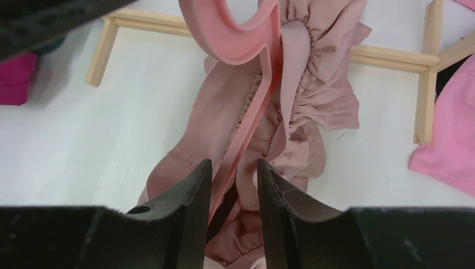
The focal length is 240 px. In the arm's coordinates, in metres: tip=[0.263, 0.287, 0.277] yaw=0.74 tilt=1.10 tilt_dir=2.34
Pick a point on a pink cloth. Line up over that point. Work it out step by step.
Pink cloth: at (442, 159)
Going straight down, the gripper lands at: (234, 163)
Offset right in the image: about 0.328 m
Offset up in the image: about 0.028 m
Image right, in the arm's axes = (cos(yaw), sin(yaw)) = (cos(0.74), sin(0.74)) = (0.738, 0.674)
Image up, in the arm's axes = (-sin(yaw), cos(yaw)) = (-0.674, 0.738)
Move = offset right * image right + offset up * image up = 0.328 * (0.738, 0.674) + 0.028 * (-0.674, 0.738) = (0.223, 0.242) m
Target = tip + move = (0.263, 0.287) + (0.223, 0.242) = (0.486, 0.529) m
Length of the move = sqrt(0.223^2 + 0.242^2) = 0.329 m
Lined up before the move (within 0.02 m)? 0.329 >= 0.02, so no
